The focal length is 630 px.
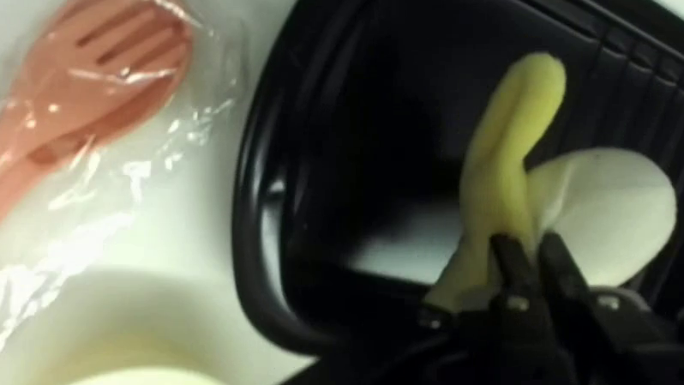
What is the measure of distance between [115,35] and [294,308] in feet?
0.305

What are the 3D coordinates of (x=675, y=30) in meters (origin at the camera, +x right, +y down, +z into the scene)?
(0.124, -0.061, 0.224)

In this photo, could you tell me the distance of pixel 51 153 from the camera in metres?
0.181

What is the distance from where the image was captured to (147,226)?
20.6 centimetres

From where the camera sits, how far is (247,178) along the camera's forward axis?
0.183m

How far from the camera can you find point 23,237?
0.636 ft

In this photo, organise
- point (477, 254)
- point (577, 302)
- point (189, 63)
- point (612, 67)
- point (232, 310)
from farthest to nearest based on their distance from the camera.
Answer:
point (612, 67)
point (232, 310)
point (189, 63)
point (477, 254)
point (577, 302)

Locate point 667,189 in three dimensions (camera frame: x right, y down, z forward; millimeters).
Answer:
(94, -1, 174)

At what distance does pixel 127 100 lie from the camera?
0.589 ft

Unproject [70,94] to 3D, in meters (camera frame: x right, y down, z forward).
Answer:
(-0.071, -0.026, 0.175)

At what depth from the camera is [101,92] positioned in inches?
6.96

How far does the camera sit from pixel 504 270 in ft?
0.471

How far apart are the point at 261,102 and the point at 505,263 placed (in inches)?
3.20

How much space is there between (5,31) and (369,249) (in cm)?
13.1

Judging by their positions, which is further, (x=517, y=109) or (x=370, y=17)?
(x=370, y=17)

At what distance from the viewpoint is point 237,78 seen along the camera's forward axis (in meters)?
0.202

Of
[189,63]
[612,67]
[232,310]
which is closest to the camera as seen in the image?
[189,63]

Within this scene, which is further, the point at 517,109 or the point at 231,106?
the point at 231,106

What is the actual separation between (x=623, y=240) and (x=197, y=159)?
131 mm

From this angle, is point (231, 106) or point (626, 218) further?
point (231, 106)

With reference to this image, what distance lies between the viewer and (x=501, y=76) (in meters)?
0.232

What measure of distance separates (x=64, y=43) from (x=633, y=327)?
0.151 metres

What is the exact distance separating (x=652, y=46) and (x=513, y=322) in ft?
0.519
